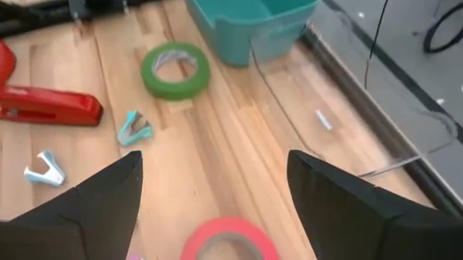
| end effector approach offset of the red-pink roll located at (228,244) (cm) | 19 |
| finger alignment to the red-pink roll located at (228,244) (cm; use signs: + is right and down) | +4, +23 |
